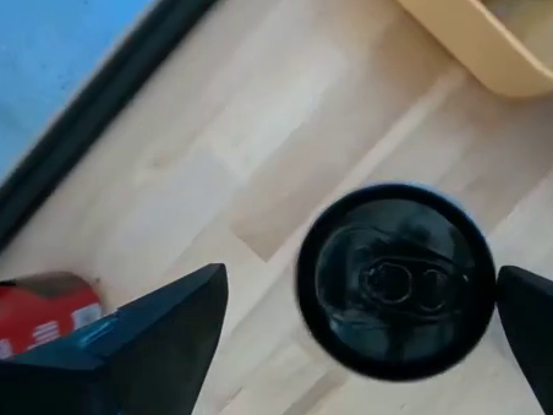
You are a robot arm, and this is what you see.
The camera sees the point at [125, 258] at a depth of 29.4 cm.
The point at [388, 398] appears at a camera distance of 26.0 cm.
For the point at [66, 347] versus the point at [211, 56], closer to the camera is the point at [66, 347].
The point at [186, 146] appears at a camera distance of 28.6 cm.
From the viewpoint of this photo, the point at [330, 152] is 26.8 cm away.
